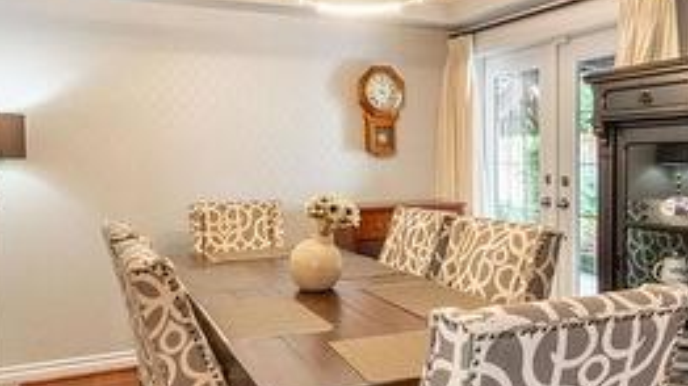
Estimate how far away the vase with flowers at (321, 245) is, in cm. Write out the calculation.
Edge pixels: (339, 196), (305, 293)
Real span: about 37.8 cm
Span in pixels = sqrt((339 - 305)^2 + (293 - 196)^2) = 103 px
Focal length: about 580 px
Distance from the camera = focal length * real span / span in pixels = 580 * 37.8 / 103 = 212.9 cm
